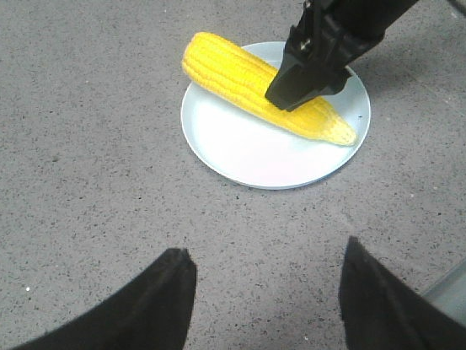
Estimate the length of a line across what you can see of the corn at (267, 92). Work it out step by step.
Real span ≈ 18.1 cm
Endpoints: (186, 48), (355, 140)
Apparent span = √((355 - 186)² + (140 - 48)²) = 192 px
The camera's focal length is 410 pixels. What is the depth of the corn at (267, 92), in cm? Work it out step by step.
Depth = focal length × real span / apparent span = 410 × 18.1 / 192 = 38.7 cm
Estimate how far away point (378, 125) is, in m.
0.410
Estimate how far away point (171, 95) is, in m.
0.442
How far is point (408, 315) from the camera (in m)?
0.083
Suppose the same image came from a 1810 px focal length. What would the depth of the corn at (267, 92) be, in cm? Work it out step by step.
Depth = focal length × real span / apparent span = 1810 × 18.1 / 192 = 170.6 cm
